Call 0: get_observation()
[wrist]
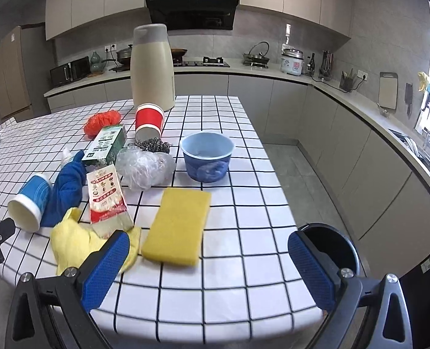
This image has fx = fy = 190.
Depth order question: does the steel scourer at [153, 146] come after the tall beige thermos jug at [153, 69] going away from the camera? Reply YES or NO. NO.
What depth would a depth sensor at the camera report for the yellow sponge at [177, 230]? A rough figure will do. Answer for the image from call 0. 20 cm.
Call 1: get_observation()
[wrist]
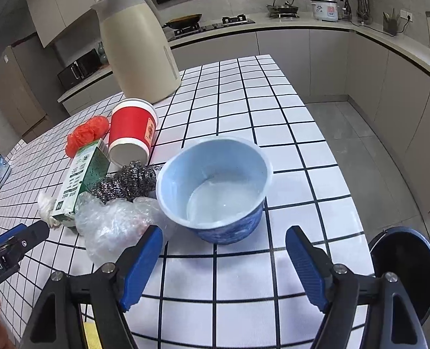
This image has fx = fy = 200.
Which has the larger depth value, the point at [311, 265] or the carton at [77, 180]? The carton at [77, 180].
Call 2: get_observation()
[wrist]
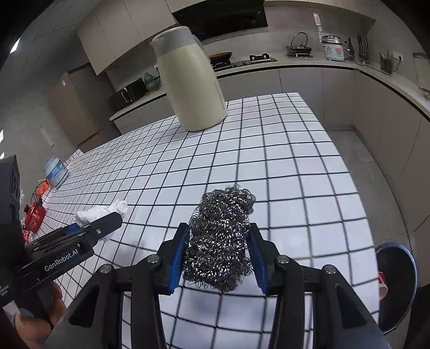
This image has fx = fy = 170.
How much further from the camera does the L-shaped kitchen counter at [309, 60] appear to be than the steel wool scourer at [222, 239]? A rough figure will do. 93 cm.
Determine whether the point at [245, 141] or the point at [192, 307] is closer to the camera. The point at [192, 307].
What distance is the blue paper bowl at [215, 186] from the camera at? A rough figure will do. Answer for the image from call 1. 19 cm.
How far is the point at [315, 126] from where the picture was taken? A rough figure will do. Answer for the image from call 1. 22 cm.
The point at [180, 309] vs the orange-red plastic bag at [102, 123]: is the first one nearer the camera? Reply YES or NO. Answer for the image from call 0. YES.
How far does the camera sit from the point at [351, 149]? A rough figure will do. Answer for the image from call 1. 123 cm.
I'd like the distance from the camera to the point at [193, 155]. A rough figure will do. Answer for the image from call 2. 32 cm.
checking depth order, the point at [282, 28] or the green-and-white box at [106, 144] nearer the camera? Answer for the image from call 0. The green-and-white box at [106, 144].
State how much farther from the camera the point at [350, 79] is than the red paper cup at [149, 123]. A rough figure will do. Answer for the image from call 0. 114 cm.
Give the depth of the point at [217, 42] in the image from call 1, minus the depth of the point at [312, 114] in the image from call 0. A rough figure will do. -41 cm.
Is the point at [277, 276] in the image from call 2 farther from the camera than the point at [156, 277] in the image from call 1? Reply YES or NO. NO.
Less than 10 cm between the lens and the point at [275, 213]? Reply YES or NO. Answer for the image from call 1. NO.
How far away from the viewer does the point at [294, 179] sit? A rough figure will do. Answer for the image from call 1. 18 cm.
